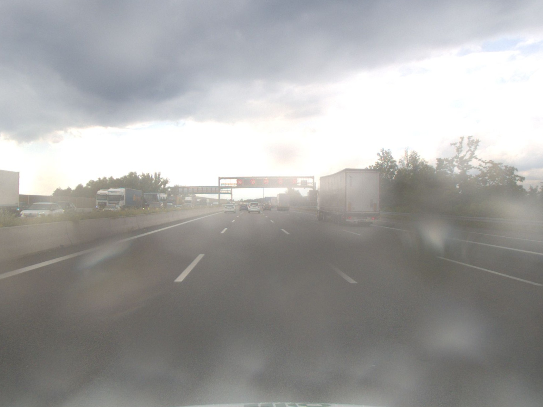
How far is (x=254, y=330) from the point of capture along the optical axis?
677 cm

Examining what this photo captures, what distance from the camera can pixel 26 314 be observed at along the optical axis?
7424 millimetres

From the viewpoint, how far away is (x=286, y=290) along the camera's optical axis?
32.8ft

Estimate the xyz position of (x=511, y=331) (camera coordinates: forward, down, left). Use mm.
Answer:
(6903, 1515, -2990)

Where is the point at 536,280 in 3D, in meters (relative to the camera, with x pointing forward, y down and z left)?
(11.64, 1.55, -5.55)

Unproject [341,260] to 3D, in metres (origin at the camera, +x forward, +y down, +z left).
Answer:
(15.43, 1.53, -1.98)

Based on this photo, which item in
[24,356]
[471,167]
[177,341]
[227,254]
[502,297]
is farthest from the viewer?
[471,167]

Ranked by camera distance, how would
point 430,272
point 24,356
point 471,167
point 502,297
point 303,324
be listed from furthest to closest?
point 471,167
point 430,272
point 502,297
point 303,324
point 24,356

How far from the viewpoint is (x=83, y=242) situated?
20190 mm

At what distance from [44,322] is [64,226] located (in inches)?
485

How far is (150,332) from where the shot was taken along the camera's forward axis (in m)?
6.55

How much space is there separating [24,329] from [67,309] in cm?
121

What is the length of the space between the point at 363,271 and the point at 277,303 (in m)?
4.95

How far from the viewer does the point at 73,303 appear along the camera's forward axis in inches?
332

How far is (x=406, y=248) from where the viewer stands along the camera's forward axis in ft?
66.2

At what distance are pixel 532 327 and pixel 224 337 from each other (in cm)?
398

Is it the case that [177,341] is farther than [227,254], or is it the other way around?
[227,254]

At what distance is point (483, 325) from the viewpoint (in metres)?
7.29

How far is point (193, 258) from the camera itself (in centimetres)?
1541

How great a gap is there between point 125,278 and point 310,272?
4152 mm

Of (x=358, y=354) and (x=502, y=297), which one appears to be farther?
(x=502, y=297)

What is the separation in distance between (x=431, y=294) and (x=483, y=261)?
6622 millimetres
